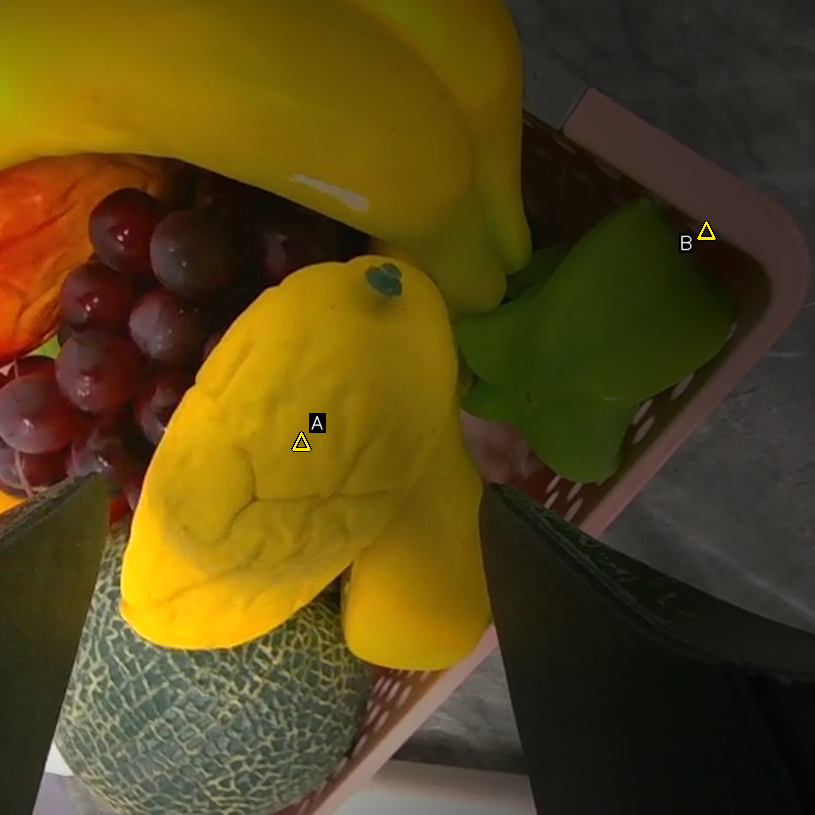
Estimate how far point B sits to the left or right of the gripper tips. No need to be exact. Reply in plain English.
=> Best guess: 4 inches right.
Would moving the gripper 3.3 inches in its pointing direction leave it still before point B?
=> no
